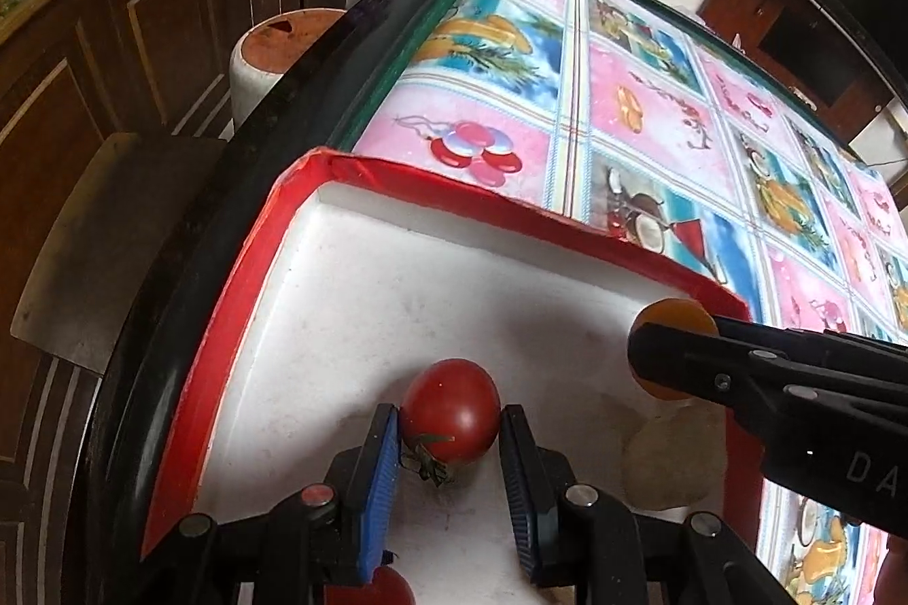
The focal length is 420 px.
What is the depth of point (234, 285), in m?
0.11
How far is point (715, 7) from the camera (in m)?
0.95
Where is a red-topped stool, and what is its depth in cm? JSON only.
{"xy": [281, 52], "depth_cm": 52.1}
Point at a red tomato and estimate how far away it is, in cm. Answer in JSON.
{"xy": [451, 419], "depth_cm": 10.6}
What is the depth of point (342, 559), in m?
0.06
